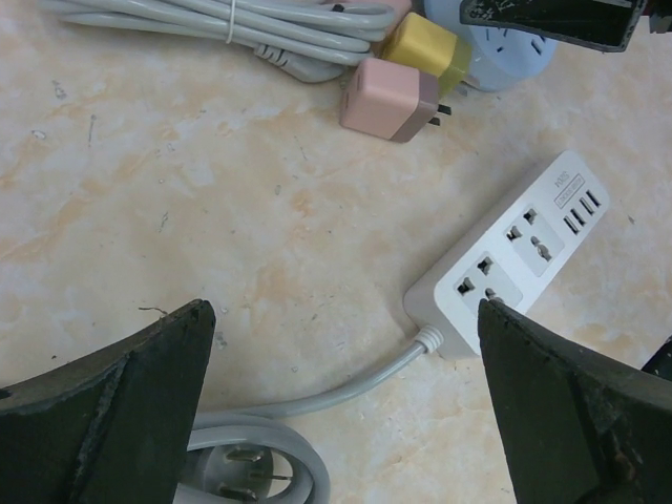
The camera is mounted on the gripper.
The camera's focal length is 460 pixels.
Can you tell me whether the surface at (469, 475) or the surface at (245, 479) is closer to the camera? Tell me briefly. The surface at (245, 479), by the look of it.
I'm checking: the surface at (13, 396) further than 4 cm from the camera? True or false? True
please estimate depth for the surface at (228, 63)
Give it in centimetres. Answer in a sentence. The surface at (228, 63) sits about 25.8 cm away.
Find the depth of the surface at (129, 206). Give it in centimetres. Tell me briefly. Around 21.9 cm.
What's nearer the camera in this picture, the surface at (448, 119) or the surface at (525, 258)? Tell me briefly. the surface at (525, 258)
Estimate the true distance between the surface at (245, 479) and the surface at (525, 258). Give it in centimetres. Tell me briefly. 18.5 cm or so.
